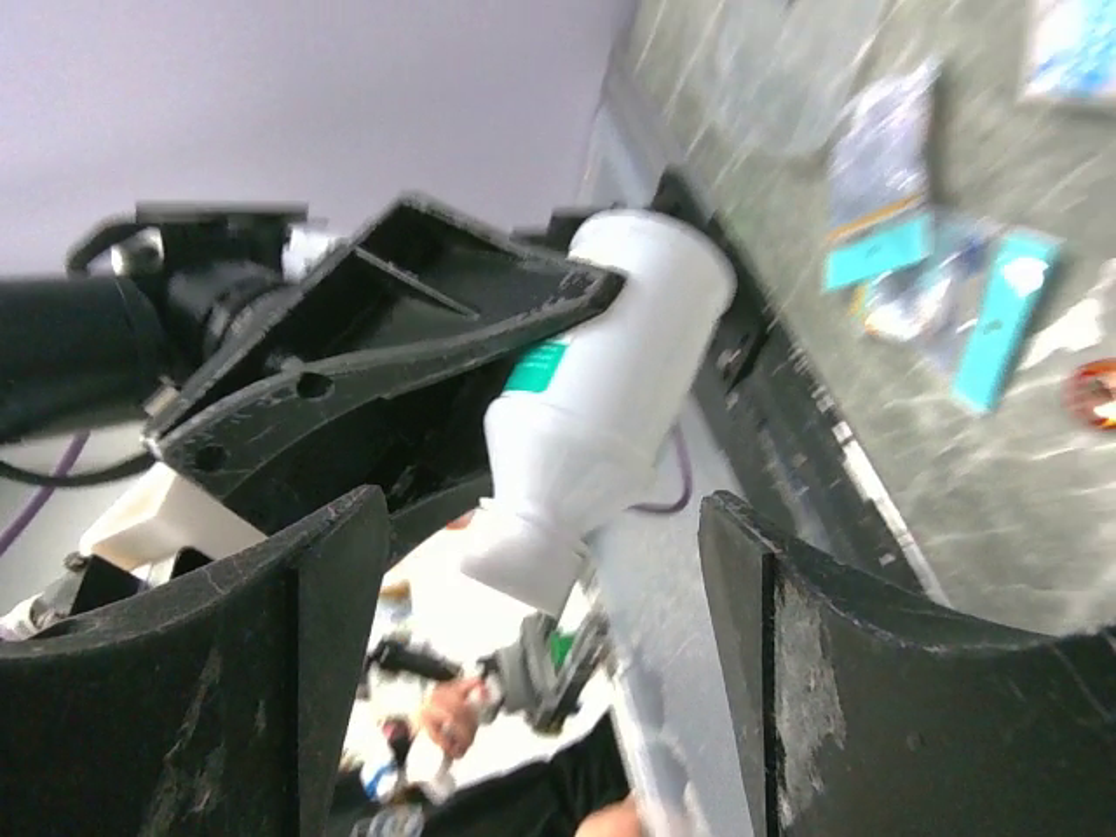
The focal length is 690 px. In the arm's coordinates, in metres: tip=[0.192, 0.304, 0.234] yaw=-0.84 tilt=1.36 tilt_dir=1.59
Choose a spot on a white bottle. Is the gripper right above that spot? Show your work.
White bottle: at (583, 417)
Where the gripper would land: (577, 489)
Gap right in the image ≈ -0.005 m
Gap up in the image ≈ 0.015 m
Image right, in the arm's axes = (cos(yaw), sin(yaw)) = (cos(-0.84), sin(-0.84)) = (0.667, -0.745)
Image up, in the arm's axes = (-sin(yaw), cos(yaw)) = (0.745, 0.667)
Move = gap right × image right + gap up × image up = -0.005 × (0.667, -0.745) + 0.015 × (0.745, 0.667) = (0.008, 0.014) m
Target = tip + move = (0.192, 0.304) + (0.008, 0.014) = (0.200, 0.318) m
Distance to move = √(0.008² + 0.014²) = 0.016 m
Lined up (within 0.02 m)? 0.016 < 0.02, so yes
